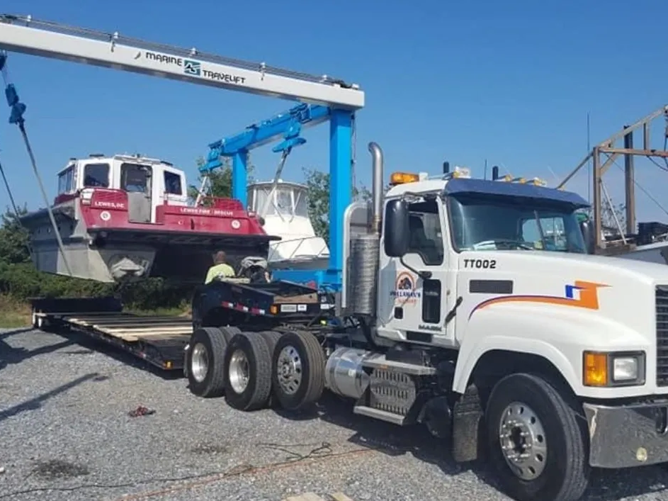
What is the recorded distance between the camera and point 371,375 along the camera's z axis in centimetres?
717

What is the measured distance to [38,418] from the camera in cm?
807

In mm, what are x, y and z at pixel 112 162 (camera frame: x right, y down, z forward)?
(-4116, -1631, 13985)

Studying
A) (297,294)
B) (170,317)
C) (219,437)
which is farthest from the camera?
(170,317)

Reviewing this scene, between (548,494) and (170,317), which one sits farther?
(170,317)

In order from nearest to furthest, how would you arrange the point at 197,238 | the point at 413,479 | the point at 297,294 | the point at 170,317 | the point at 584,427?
the point at 584,427 → the point at 413,479 → the point at 297,294 → the point at 197,238 → the point at 170,317

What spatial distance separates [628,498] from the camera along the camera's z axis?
226 inches

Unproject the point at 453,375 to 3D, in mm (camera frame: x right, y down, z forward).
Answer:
(1024, 1067, 6475)

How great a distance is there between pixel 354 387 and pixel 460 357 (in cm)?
179

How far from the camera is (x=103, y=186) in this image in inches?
549

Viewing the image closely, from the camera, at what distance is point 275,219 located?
17.9m

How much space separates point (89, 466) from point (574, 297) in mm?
4139

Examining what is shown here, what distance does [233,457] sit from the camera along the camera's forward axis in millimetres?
6695

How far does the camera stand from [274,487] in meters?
5.77

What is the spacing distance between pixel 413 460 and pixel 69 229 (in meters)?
7.83

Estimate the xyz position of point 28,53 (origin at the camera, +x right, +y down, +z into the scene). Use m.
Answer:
(-4.64, -2.99, 11.43)

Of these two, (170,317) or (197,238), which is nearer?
(197,238)

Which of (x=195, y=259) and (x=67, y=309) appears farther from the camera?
(x=67, y=309)

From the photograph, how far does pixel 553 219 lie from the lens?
22.5ft

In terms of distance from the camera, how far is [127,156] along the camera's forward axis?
14152mm

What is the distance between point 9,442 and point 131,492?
2.08 meters

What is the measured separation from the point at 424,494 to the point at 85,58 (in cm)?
883

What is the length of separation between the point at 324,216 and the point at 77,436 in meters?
22.8
